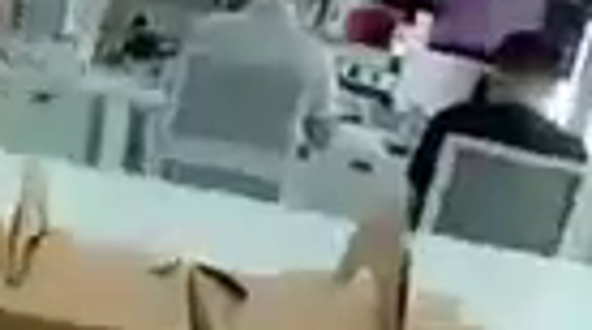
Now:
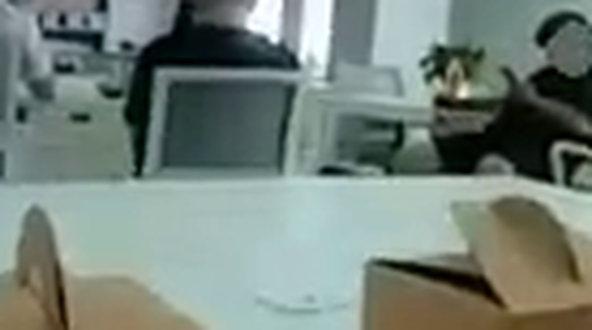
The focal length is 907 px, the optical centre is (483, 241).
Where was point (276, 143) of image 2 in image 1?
[553, 232]
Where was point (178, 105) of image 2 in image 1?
[462, 173]
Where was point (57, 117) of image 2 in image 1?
[338, 162]
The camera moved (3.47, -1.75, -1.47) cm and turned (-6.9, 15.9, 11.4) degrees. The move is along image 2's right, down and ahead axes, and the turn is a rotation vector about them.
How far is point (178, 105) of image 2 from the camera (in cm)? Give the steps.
In image 1: (462, 173)
Lens distortion: too large to triangulate
Depth ≈ 235.2 cm
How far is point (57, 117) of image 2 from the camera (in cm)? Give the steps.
In image 1: (338, 162)
Lens distortion: too large to triangulate
Depth ≈ 273.5 cm
